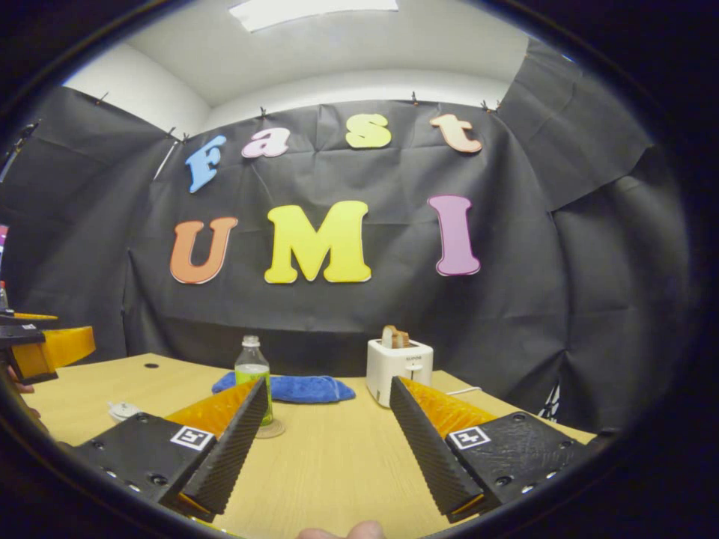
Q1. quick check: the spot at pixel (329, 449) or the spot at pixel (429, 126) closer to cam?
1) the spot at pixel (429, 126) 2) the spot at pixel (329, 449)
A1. 2

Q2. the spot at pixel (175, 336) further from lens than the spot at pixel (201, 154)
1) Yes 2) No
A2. 2

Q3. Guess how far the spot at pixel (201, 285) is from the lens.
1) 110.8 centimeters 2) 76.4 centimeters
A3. 2

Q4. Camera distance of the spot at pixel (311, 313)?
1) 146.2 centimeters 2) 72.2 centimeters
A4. 2

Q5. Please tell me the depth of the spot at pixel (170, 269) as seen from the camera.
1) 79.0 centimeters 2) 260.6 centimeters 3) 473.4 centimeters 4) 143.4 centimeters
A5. 1

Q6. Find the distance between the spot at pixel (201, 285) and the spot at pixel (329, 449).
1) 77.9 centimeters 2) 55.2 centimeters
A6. 1

